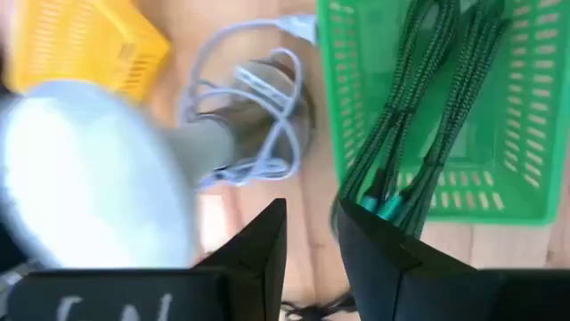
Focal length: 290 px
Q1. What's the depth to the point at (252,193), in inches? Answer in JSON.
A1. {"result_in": 11.2}

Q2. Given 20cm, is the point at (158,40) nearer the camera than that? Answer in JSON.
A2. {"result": false}

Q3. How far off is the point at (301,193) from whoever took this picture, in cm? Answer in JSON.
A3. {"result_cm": 26.4}

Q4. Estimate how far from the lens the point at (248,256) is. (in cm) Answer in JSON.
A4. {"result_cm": 6.3}

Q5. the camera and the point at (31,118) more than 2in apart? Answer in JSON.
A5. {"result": true}

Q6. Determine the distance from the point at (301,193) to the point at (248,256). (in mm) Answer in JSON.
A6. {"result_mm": 202}

